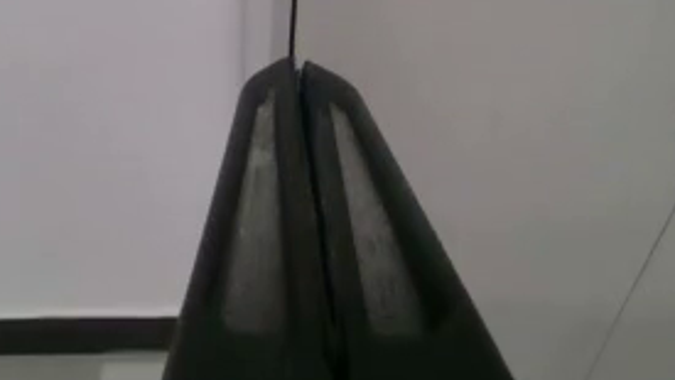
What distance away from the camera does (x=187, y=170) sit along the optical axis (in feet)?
2.190

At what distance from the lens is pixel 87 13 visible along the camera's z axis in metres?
0.550

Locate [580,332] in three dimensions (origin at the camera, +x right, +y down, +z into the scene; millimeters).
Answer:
(142, 84, 505)

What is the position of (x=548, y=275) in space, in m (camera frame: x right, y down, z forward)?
(0.113, 0.046, 0.458)

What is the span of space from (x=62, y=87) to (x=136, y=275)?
232 millimetres

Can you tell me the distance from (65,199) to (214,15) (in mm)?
228

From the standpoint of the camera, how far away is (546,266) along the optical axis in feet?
1.485

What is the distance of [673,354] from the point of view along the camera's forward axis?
0.533 meters

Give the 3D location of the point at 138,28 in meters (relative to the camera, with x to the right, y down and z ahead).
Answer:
(-0.148, -0.119, 0.565)

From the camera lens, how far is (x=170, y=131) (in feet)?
2.080

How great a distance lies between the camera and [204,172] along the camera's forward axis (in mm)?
667

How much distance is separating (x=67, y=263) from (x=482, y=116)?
1.627 feet

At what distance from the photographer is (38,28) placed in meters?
0.554

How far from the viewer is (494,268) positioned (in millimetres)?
448

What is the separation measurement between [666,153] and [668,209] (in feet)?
0.143

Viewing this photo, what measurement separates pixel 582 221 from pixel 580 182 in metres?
0.030

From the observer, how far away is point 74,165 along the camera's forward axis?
2.123 feet

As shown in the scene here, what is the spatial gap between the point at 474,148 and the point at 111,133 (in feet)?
1.150
